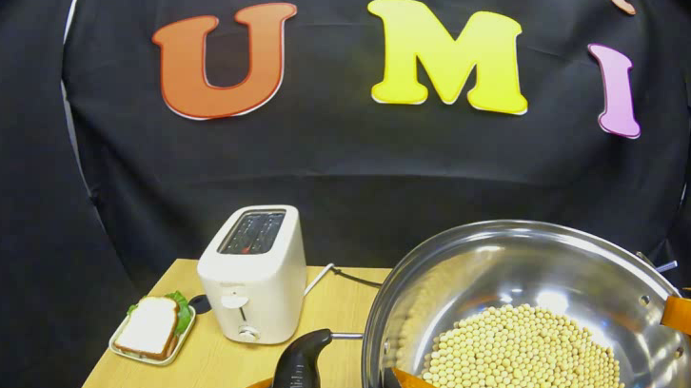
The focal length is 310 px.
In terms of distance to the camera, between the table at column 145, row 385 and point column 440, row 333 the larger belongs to the table at column 145, row 385.
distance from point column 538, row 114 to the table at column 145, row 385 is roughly 0.958 m
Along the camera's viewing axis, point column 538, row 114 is 0.581 m out.
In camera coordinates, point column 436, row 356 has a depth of 0.183 m.
